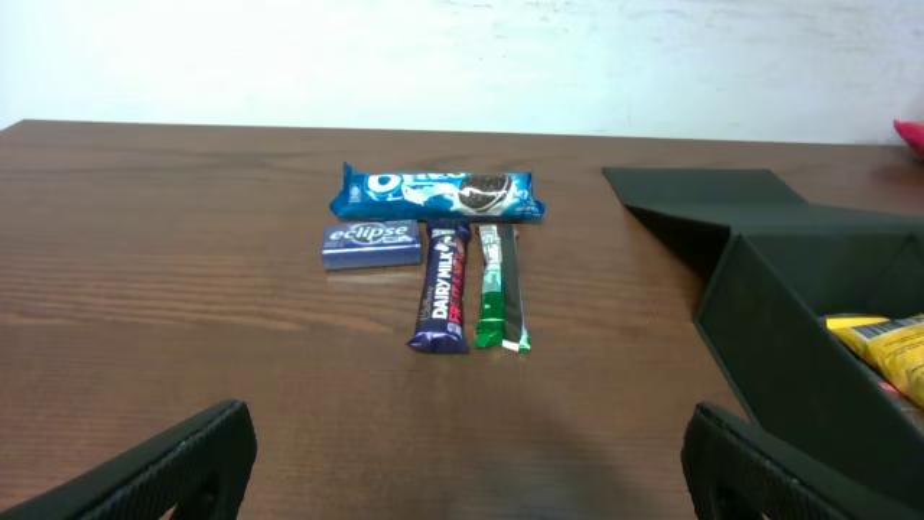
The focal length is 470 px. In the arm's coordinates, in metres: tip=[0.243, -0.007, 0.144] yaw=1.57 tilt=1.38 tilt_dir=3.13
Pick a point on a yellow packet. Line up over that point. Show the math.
Yellow packet: pixel (884, 340)
Where the gripper would land: below the picture
Offset right in the picture ~ 0.276 m
Offset up in the picture ~ 0.152 m
Picture right, in the arm's axes = (cos(yaw), sin(yaw)) = (cos(1.57), sin(1.57)) = (0.001, 1.000)
Picture up, in the arm's axes = (-sin(yaw), cos(yaw)) = (-1.000, 0.001)
Move = offset right * picture right + offset up * picture up = 0.276 * (0.001, 1.000) + 0.152 * (-1.000, 0.001) = (-0.152, 0.276) m
New position = tip + move = (0.243, -0.007) + (-0.152, 0.276) = (0.091, 0.269) m
Distance to move = sqrt((-0.152)**2 + 0.276**2) = 0.315 m
Lined up before the move (within 0.02 m)? 0.315 >= 0.02, so no
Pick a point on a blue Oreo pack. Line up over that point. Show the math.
Blue Oreo pack: pixel (469, 197)
Where the gripper would land: below the picture
Offset right in the picture ~ 0.009 m
Offset up in the picture ~ 0.305 m
Picture right, in the arm's axes = (cos(yaw), sin(yaw)) = (cos(1.57), sin(1.57)) = (0.001, 1.000)
Picture up, in the arm's axes = (-sin(yaw), cos(yaw)) = (-1.000, 0.001)
Move = offset right * picture right + offset up * picture up = 0.009 * (0.001, 1.000) + 0.305 * (-1.000, 0.001) = (-0.305, 0.009) m
New position = tip + move = (0.243, -0.007) + (-0.305, 0.009) = (-0.062, 0.002) m
Distance to move = sqrt((-0.305)**2 + 0.009**2) = 0.305 m
Lined up before the move (within 0.02 m)? 0.305 >= 0.02, so no
